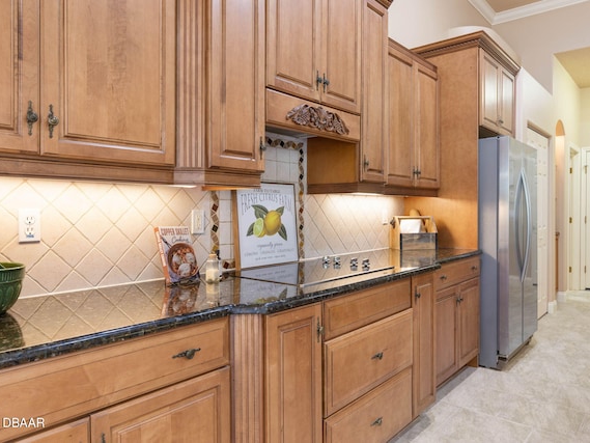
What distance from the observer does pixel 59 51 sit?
1.29 metres

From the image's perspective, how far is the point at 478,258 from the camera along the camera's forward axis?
3.28m

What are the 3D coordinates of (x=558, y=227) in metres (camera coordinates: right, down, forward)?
(3.62, 0.09, 5.76)

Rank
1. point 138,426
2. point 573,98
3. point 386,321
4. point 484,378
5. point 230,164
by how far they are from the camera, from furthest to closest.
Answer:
point 573,98, point 484,378, point 386,321, point 230,164, point 138,426

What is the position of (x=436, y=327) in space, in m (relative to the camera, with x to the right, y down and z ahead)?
(0.88, 0.66, 2.61)

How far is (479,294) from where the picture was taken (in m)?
3.33

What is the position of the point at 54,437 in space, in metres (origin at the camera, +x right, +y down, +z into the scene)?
(-0.59, 0.53, 1.02)

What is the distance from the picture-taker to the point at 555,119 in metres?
5.25

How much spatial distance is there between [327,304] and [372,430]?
76 cm

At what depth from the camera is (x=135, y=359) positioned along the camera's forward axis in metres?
1.17

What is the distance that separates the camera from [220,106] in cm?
168

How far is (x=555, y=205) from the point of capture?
5.67 m

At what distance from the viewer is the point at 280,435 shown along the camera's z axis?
5.00ft

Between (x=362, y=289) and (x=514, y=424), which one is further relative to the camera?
(x=514, y=424)

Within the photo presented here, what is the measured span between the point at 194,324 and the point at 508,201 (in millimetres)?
2753

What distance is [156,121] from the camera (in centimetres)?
155

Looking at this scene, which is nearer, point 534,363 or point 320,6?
point 320,6

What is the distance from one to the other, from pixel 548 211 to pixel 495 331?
99.5 inches

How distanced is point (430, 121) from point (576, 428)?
88.7 inches

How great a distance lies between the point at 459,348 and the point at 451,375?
209mm

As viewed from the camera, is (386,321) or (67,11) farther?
(386,321)

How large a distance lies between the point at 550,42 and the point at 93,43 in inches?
228

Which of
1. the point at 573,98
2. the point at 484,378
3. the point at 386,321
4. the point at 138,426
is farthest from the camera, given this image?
the point at 573,98
